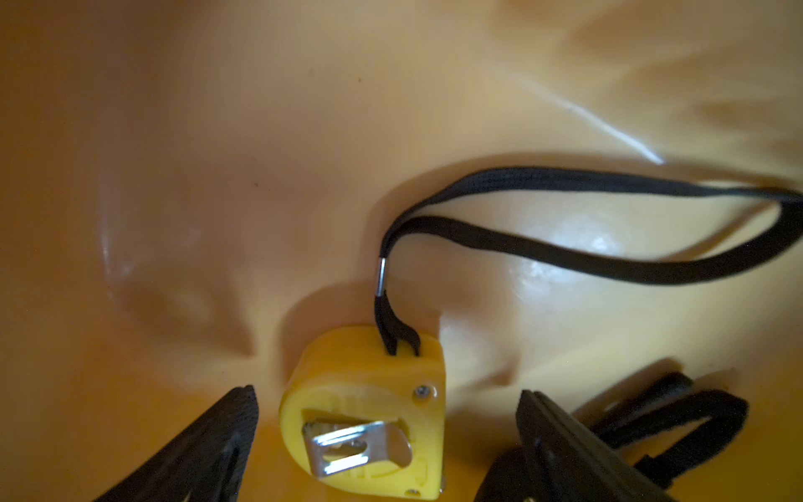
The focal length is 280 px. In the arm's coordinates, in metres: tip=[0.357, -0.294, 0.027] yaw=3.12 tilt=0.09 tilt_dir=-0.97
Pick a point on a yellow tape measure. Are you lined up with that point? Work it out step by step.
Yellow tape measure: pixel (348, 378)
Where the gripper would land: (391, 405)
Gap right in the image ≈ -0.011 m
Gap up in the image ≈ 0.022 m
Image right, in the arm's axes = (cos(yaw), sin(yaw)) = (cos(3.12), sin(3.12)) = (-1.000, 0.022)
Image up, in the arm's axes = (-sin(yaw), cos(yaw)) = (-0.022, -1.000)
Move = gap right · image right + gap up · image up = -0.011 · (-1.000, 0.022) + 0.022 · (-0.022, -1.000) = (0.011, -0.022) m
Target = tip + move = (0.357, -0.294) + (0.011, -0.022) = (0.368, -0.316) m
Length of the move = √(0.011² + (-0.022)²) = 0.025 m
Lined up (within 0.02 m)? 0.025 ≥ 0.02, so no
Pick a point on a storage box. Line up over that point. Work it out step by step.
Storage box: pixel (217, 173)
Where the gripper would land: (391, 405)
Gap right in the image ≈ -0.049 m
Gap up in the image ≈ 0.071 m
Image right, in the arm's axes = (cos(yaw), sin(yaw)) = (cos(3.12), sin(3.12)) = (-1.000, 0.022)
Image up, in the arm's axes = (-sin(yaw), cos(yaw)) = (-0.022, -1.000)
Move = gap right · image right + gap up · image up = -0.049 · (-1.000, 0.022) + 0.071 · (-0.022, -1.000) = (0.047, -0.072) m
Target = tip + move = (0.357, -0.294) + (0.047, -0.072) = (0.404, -0.366) m
Length of the move = √(0.047² + (-0.072)²) = 0.086 m
Lined up to begin with (within 0.02 m)? 0.086 ≥ 0.02, so no
